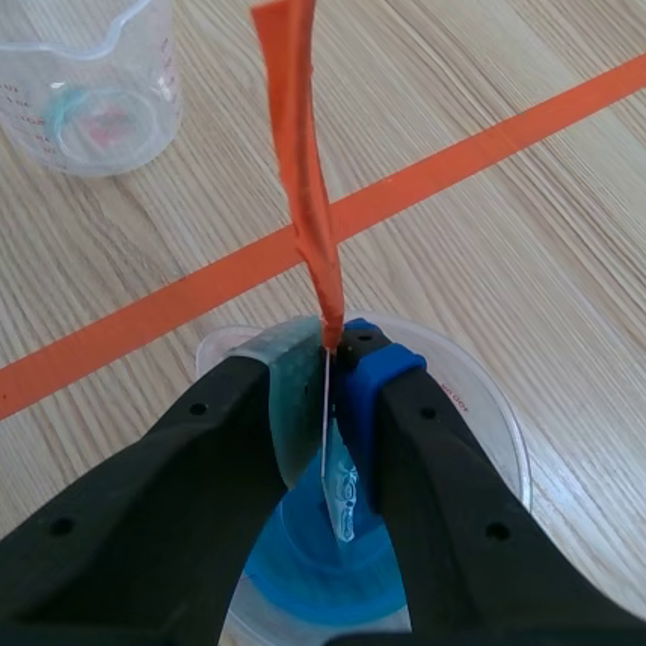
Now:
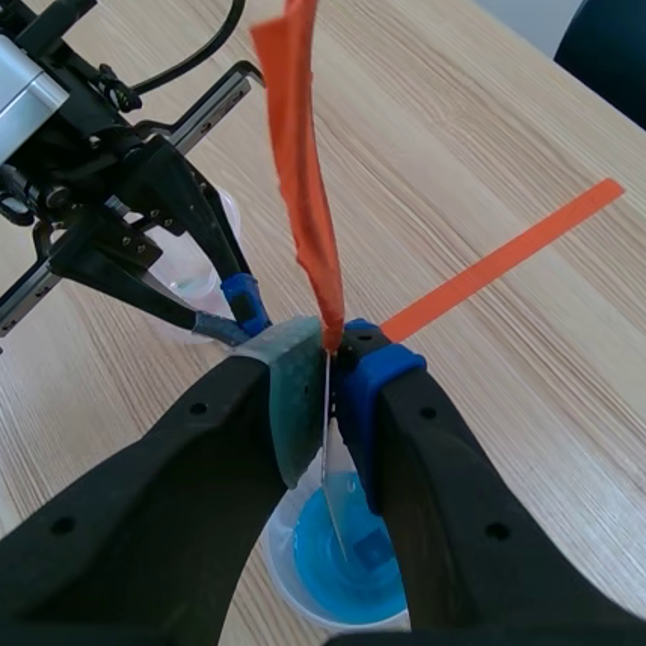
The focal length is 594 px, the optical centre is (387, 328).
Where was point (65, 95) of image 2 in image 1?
moved
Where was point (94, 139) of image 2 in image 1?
out of view
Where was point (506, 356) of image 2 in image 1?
[548, 248]
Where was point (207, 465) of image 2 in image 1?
on the gripper
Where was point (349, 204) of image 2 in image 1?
[334, 17]
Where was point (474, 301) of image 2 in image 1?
[506, 168]
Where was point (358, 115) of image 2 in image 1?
out of view
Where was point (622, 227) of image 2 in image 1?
out of view
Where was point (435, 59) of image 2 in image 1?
out of view
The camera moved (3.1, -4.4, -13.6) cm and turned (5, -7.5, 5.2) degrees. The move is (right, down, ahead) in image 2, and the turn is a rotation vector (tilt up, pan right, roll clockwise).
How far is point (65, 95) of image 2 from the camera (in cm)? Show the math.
Same point in image 1: it moved, so can't triangulate
Estimated depth: about 18.4 cm
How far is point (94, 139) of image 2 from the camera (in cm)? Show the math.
Same point in image 1: out of view, so can't triangulate
Estimated depth: about 23.1 cm
